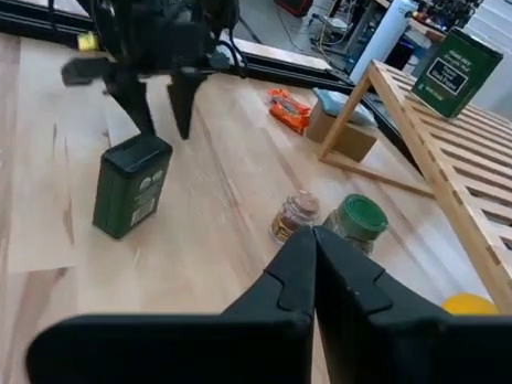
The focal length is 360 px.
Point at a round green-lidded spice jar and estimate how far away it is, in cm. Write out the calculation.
Position in the image: (356, 220)
Edges: (338, 206), (379, 235)
Apparent span = √((379 − 338)² + (235 − 206)²) = 50 px
Physical span ≈ 4.2 cm
Distance from the camera = focal length × physical span ÷ apparent span = 360 × 4.2 ÷ 50 = 30.2 cm
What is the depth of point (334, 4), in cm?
401.6
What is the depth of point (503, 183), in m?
0.328
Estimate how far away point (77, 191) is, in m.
0.338
